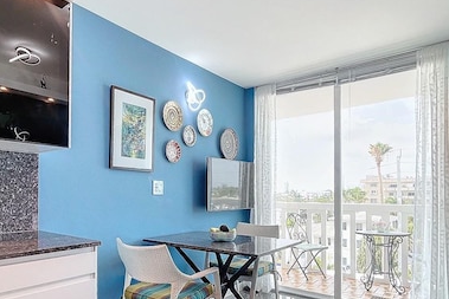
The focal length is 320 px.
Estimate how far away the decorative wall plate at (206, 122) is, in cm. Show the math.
Edges: (203, 108), (206, 137)
Physical size ≈ 31.3 cm
Size in the image = √((206 - 203)² + (137 - 108)²) = 29 px
Depth = focal length × physical size / size in the image = 320 × 31.3 / 29 = 345.4 cm
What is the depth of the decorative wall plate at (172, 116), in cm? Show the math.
Edges: (172, 100), (172, 131)
Physical size ≈ 29.7 cm
Size in the image = 131 - 100 = 31 px
Depth = focal length × physical size / size in the image = 320 × 29.7 / 31 = 306.6 cm
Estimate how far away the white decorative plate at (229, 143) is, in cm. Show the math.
Edges: (228, 127), (230, 159)
Physical size ≈ 38.2 cm
Size in the image = √((230 - 228)² + (159 - 127)²) = 32 px
Depth = focal length × physical size / size in the image = 320 × 38.2 / 32 = 382.0 cm
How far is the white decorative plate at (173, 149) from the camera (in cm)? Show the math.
Edges: (173, 139), (173, 163)
Physical size ≈ 22.4 cm
Size in the image = 163 - 139 = 24 px
Depth = focal length × physical size / size in the image = 320 × 22.4 / 24 = 298.7 cm
